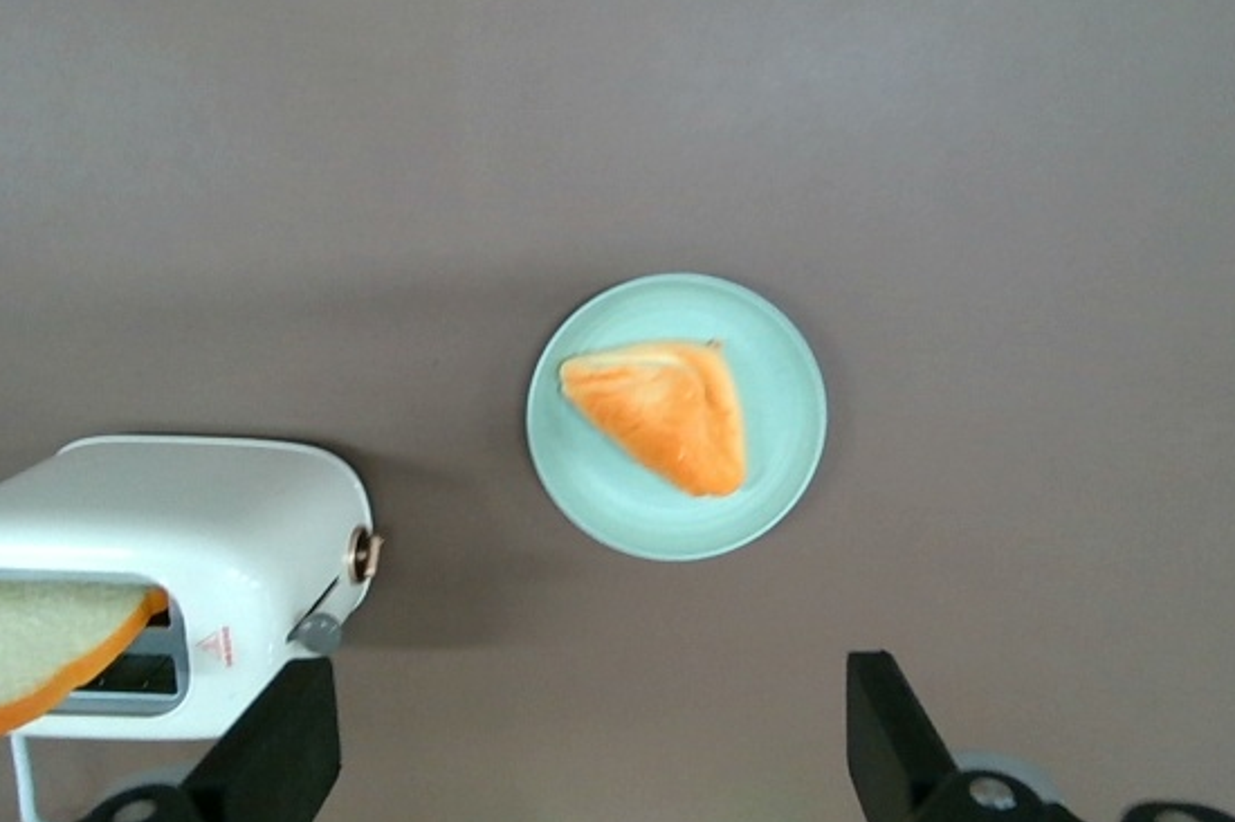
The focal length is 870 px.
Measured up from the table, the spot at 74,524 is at 14.5 cm.
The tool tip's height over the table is 44.3 cm.
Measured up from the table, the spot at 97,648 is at 19.1 cm.
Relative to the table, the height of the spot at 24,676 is 21.4 cm.
